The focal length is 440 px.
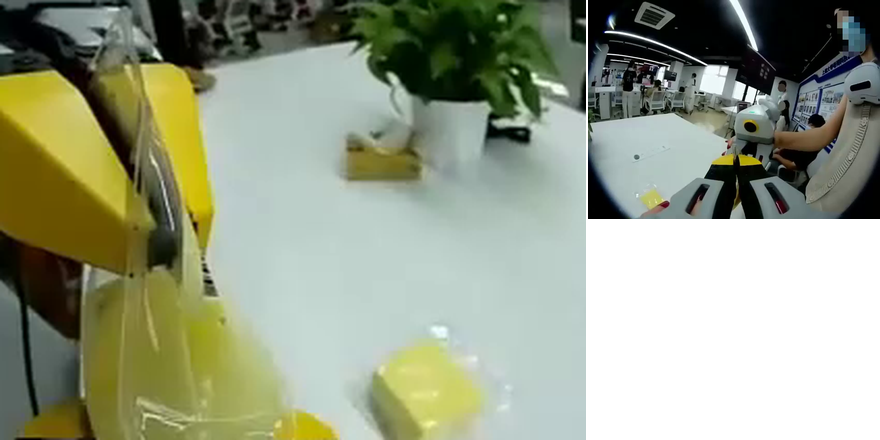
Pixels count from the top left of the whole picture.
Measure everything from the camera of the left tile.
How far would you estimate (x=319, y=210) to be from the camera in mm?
691

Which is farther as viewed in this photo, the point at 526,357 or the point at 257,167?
the point at 257,167

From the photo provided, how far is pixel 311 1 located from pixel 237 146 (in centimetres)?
517.2

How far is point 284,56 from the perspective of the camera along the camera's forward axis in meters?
1.80

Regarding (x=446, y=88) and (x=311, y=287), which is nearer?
(x=311, y=287)

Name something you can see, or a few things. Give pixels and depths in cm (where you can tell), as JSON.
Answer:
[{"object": "small yellow-brown box", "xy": [383, 155], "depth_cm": 72.5}, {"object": "yellow block", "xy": [429, 393], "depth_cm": 34.5}, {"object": "clear plastic bag", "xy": [175, 421]}, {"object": "potted plant", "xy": [458, 46], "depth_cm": 62.4}]

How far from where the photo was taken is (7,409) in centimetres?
32.9

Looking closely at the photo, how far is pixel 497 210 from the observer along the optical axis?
0.64 metres

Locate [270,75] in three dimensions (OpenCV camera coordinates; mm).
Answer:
(-67, -514, 1519)

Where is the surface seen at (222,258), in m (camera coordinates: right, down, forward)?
(-0.098, 0.054, 0.609)

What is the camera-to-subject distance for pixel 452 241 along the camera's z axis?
0.59 metres

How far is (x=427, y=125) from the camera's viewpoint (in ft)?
2.39

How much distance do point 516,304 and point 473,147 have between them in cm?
35.3

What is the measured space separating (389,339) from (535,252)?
0.868ft

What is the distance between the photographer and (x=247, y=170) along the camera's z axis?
84.6cm

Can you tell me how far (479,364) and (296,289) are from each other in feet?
0.79

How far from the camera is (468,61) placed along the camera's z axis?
63.1 centimetres

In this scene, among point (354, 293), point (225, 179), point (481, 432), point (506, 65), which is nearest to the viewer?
point (481, 432)
